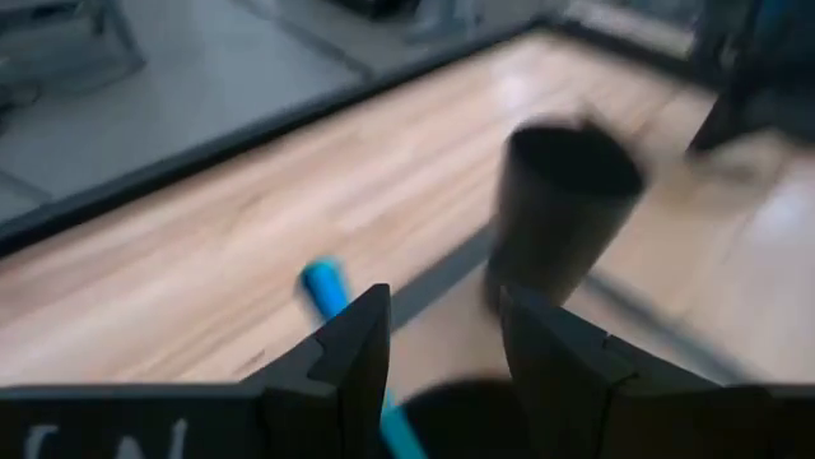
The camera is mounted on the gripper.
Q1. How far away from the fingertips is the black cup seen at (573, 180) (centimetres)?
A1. 18.6 cm

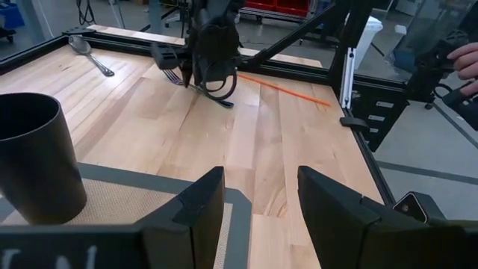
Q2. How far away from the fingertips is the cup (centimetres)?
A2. 23.8 cm

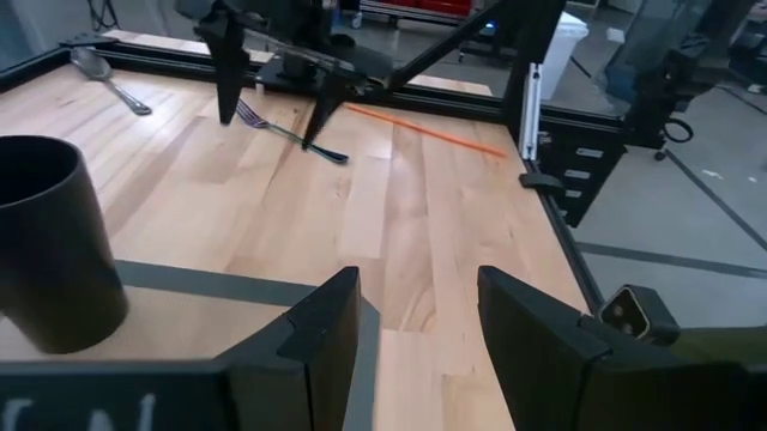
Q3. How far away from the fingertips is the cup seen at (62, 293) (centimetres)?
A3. 24.9 cm

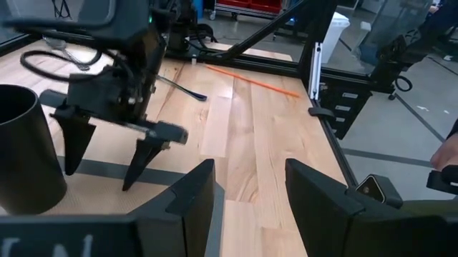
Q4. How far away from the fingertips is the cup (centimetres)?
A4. 25.4 cm

